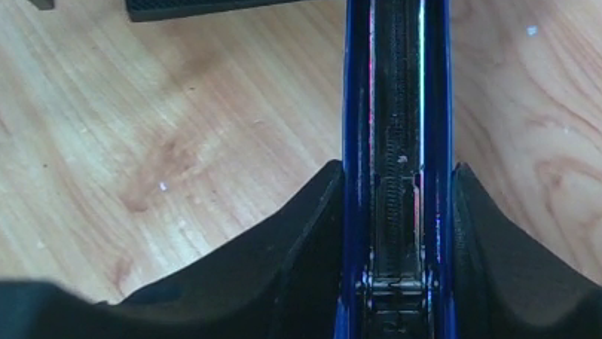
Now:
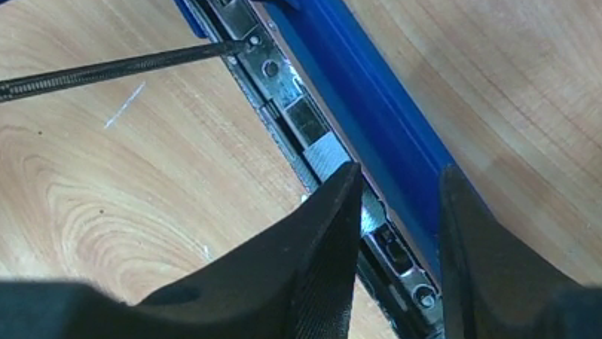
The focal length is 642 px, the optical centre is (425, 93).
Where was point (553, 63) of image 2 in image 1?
out of view
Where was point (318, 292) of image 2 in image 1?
on the gripper
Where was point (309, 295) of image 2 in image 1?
on the gripper
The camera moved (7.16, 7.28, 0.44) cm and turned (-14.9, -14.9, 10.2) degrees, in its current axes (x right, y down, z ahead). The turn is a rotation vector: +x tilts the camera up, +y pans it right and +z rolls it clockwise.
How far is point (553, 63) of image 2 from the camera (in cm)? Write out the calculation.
Same point in image 1: out of view, so can't triangulate
Depth by eye: about 16.0 cm
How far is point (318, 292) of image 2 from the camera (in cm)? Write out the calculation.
Same point in image 1: it moves with the camera, so can't triangulate
Depth by eye: about 8.8 cm
